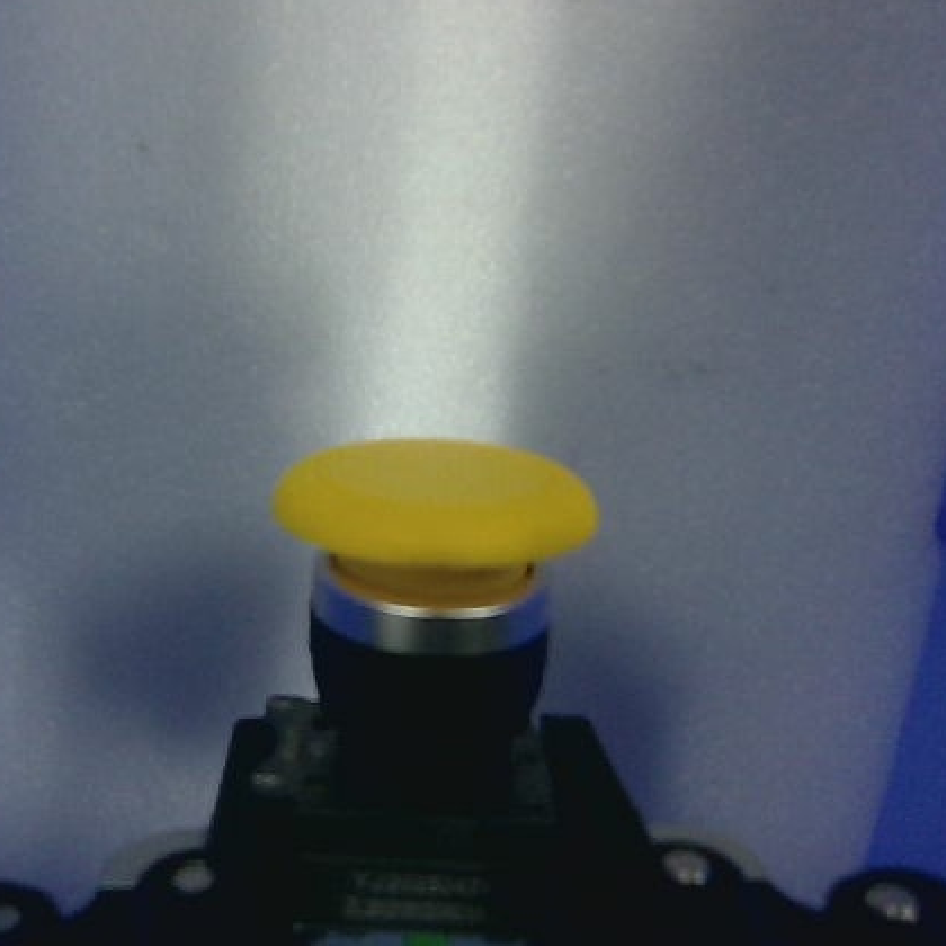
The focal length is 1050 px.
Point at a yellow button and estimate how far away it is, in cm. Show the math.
Position in the image: (386, 501)
Edge pixels: (273, 503), (593, 503)
Apparent size = 593 − 273 = 320 px
True size ≈ 4.5 cm
Depth = focal length × true size / apparent size = 1050 × 4.5 / 320 = 14.8 cm
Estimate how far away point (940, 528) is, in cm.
17.9
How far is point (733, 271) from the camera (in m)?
0.17
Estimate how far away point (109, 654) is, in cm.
18.3
